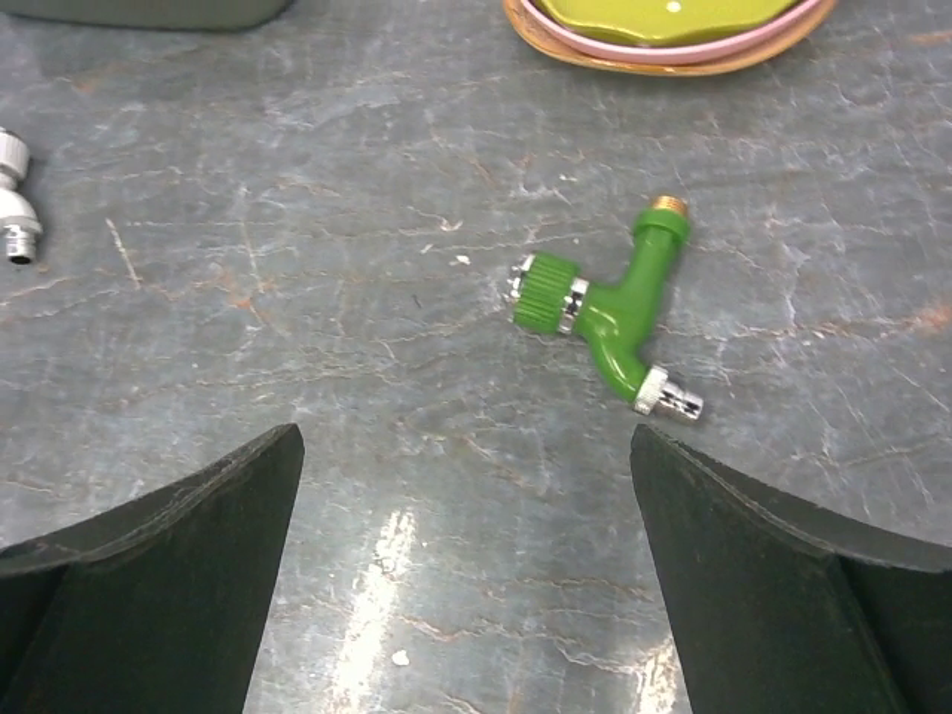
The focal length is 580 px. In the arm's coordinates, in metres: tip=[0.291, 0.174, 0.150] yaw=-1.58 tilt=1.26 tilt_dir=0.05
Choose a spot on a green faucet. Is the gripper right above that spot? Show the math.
Green faucet: at (554, 301)
Spot straight below the gripper: (527, 511)
Offset right in the image: about 0.020 m
Offset up in the image: about 0.088 m
Image right, in the arm's axes = (cos(yaw), sin(yaw)) = (cos(-1.58), sin(-1.58)) = (-0.009, -1.000)
Image up, in the arm's axes = (-sin(yaw), cos(yaw)) = (1.000, -0.009)
Move = offset right * image right + offset up * image up = 0.020 * (-0.009, -1.000) + 0.088 * (1.000, -0.009) = (0.088, -0.021) m
Goal = tip + move = (0.291, 0.174) + (0.088, -0.021) = (0.379, 0.153) m
Distance to move = sqrt(0.088^2 + (-0.021)^2) = 0.090 m
Lined up (within 0.02 m)? 0.090 >= 0.02, so no
